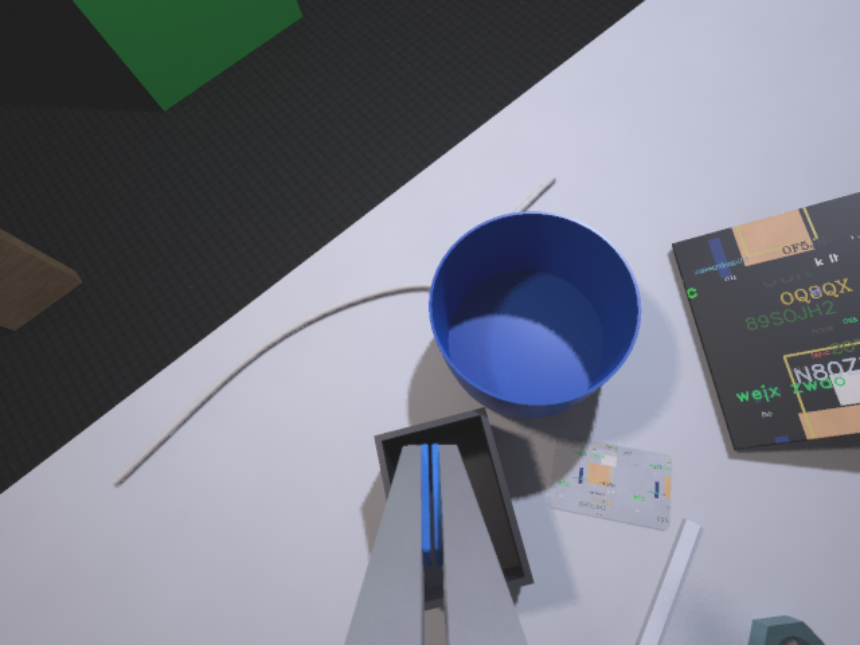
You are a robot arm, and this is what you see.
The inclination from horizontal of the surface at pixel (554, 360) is 0°.
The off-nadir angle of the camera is 21°.
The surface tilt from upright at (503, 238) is 3°.
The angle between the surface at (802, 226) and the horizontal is 19°.
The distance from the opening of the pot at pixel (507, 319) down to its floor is 0.084 meters.
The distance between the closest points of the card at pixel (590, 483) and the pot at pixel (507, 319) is 0.017 meters.
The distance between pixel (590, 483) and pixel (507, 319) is 0.145 meters.
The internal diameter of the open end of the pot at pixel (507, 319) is 0.139 meters.
